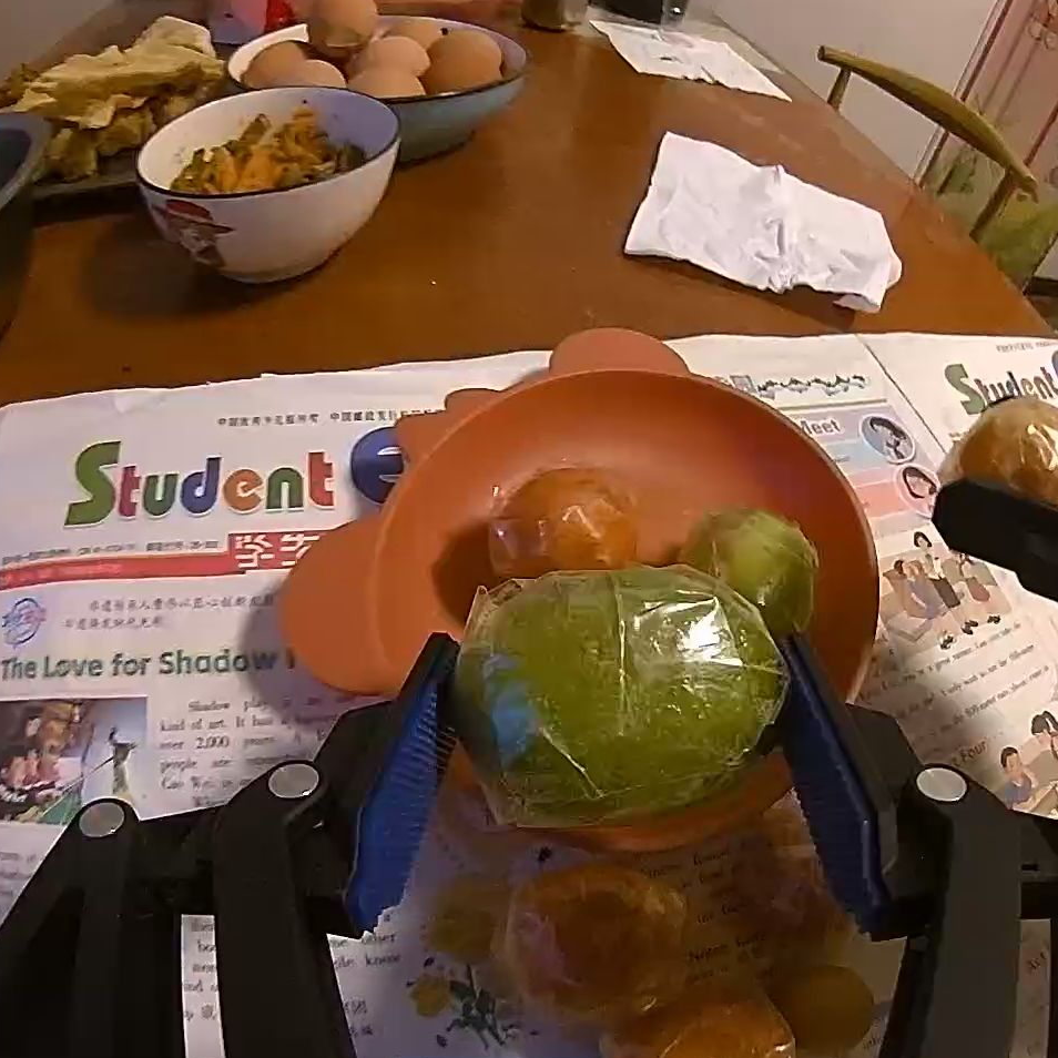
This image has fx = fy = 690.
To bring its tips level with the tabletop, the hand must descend 0.056 m.
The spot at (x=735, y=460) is 0.016 m above the tabletop.
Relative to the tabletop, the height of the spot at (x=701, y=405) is 0.024 m.
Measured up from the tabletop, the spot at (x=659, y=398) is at 0.023 m.
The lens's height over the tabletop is 0.177 m.
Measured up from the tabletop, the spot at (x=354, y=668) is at 0.029 m.
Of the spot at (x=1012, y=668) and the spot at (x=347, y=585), the spot at (x=347, y=585) is higher.
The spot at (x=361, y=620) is 0.029 m above the tabletop.
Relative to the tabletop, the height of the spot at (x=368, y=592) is 0.029 m.
